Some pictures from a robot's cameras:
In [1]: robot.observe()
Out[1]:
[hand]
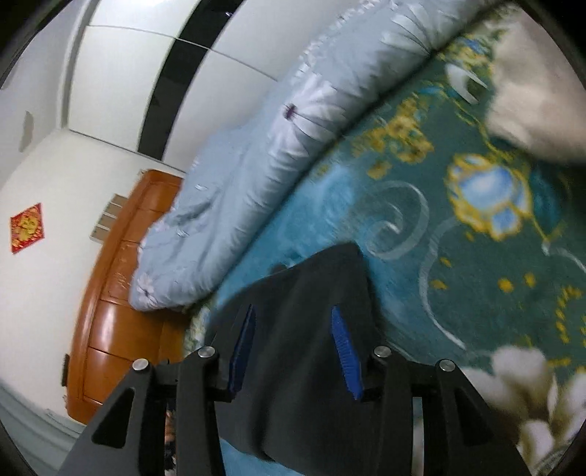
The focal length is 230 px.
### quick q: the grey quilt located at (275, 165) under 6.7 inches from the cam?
Nope.

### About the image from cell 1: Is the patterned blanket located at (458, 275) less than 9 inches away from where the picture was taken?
Yep.

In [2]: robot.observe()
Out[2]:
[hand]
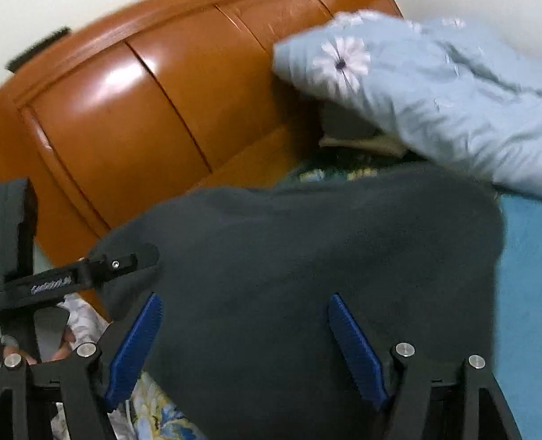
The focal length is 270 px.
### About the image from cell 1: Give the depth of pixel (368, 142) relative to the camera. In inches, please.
10.6

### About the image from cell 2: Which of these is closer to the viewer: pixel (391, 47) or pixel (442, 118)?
pixel (442, 118)

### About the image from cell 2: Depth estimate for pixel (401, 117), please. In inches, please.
17.1

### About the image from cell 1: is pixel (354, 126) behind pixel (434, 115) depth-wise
Yep.

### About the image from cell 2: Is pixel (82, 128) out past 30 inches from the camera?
Nope.

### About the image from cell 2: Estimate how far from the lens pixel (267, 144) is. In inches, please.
25.0

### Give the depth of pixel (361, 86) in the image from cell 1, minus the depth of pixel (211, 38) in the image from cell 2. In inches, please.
-10.3

